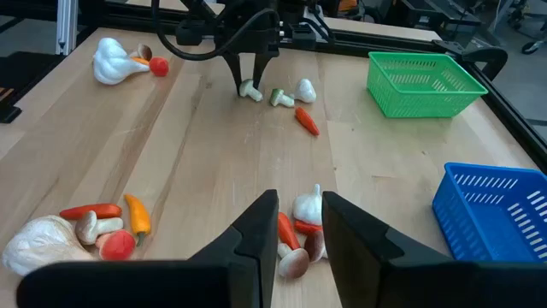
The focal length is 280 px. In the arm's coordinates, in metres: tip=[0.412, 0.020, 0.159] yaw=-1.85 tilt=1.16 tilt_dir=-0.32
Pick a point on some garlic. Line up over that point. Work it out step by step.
Garlic: at (306, 205)
Where the gripper would land: below the image
Offset right in the image: about 0.033 m
Offset up in the image: about 0.099 m
Image right, in the arm's axes = (cos(yaw), sin(yaw)) = (cos(-1.85), sin(-1.85)) = (-0.276, -0.961)
Image up, in the arm's axes = (-sin(yaw), cos(yaw)) = (0.961, -0.276)
Move = offset right * image right + offset up * image up = 0.033 * (-0.276, -0.961) + 0.099 * (0.961, -0.276) = (0.086, -0.059) m
New position = tip + move = (0.412, 0.020) + (0.086, -0.059) = (0.498, -0.039) m
Length of the move = sqrt(0.086^2 + (-0.059)^2) = 0.104 m
Lined up before the move (within 0.02 m)? 0.104 >= 0.02, so no
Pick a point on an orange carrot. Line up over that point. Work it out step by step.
Orange carrot: at (304, 119)
Where the gripper would land: below the image
Offset right in the image: about 0.045 m
Offset up in the image: about 0.249 m
Image right, in the arm's axes = (cos(yaw), sin(yaw)) = (cos(-1.85), sin(-1.85)) = (-0.276, -0.961)
Image up, in the arm's axes = (-sin(yaw), cos(yaw)) = (0.961, -0.276)
Move = offset right * image right + offset up * image up = 0.045 * (-0.276, -0.961) + 0.249 * (0.961, -0.276) = (0.227, -0.112) m
New position = tip + move = (0.412, 0.020) + (0.227, -0.112) = (0.639, -0.092) m
Length of the move = sqrt(0.227^2 + (-0.112)^2) = 0.253 m
Lined up before the move (within 0.02 m)? 0.253 >= 0.02, so no
